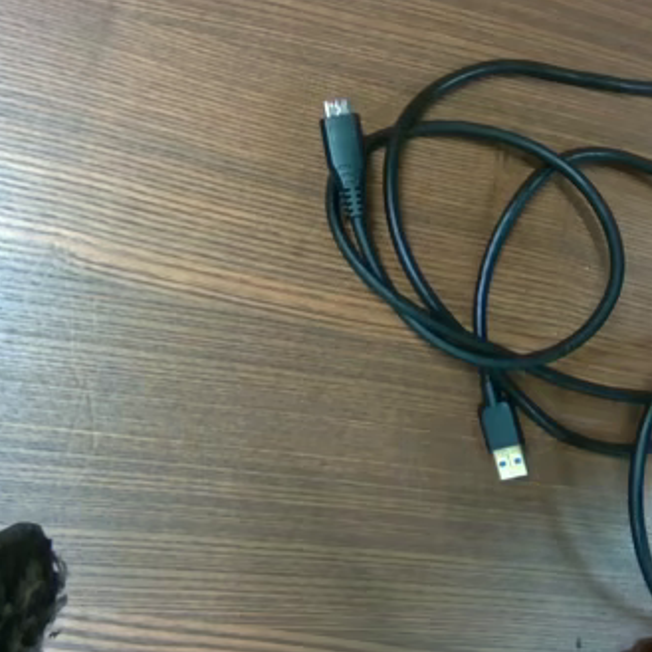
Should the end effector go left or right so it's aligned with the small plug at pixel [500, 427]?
right
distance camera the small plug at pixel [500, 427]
258 millimetres
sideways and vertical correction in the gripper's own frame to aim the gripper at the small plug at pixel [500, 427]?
right 54 millimetres / down 74 millimetres
